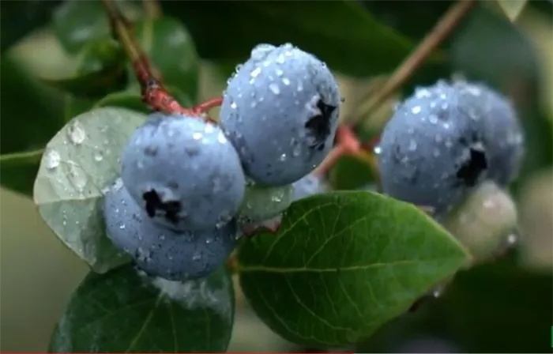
Measured from the camera, the green leaf @ (344,265) is 18 centimeters away.
The berry cluster @ (223,164) sits 16 centimeters from the camera.
The straight-line distance between the berry cluster @ (223,164) and the green leaf @ (344,265) is 3 centimeters.
Of the two, pixel (174,190) and pixel (299,296), the one nearest the camera is pixel (174,190).
The range from the camera to pixel (199,182) is 16 centimeters.
